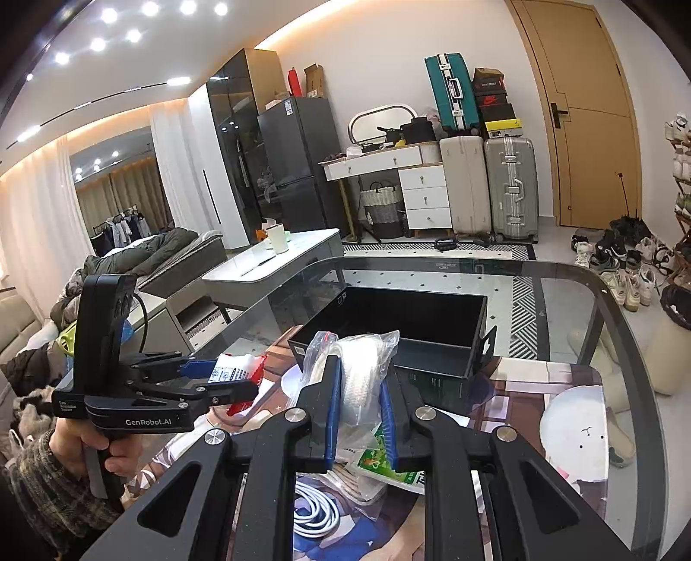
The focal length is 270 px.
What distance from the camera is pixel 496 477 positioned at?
52mm

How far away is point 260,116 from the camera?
1.94m

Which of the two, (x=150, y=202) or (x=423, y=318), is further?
(x=150, y=202)

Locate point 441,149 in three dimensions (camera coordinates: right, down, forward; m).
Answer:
(0.560, -1.011, 1.516)

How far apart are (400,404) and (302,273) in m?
0.61

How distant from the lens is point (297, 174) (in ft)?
6.98

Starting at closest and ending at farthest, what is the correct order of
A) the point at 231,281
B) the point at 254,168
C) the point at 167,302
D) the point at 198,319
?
the point at 167,302 → the point at 231,281 → the point at 198,319 → the point at 254,168

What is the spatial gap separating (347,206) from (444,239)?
97.5 cm

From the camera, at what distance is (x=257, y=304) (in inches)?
21.77

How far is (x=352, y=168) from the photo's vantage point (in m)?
1.91

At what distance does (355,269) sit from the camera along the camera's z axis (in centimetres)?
66.3

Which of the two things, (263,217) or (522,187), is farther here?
(263,217)

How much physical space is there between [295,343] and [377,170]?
6.170 feet

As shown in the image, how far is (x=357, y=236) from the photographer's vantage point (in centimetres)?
237.1

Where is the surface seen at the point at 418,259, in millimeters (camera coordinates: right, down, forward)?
(132, -88, 572)

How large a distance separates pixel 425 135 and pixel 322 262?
1495mm

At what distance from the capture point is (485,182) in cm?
149.3
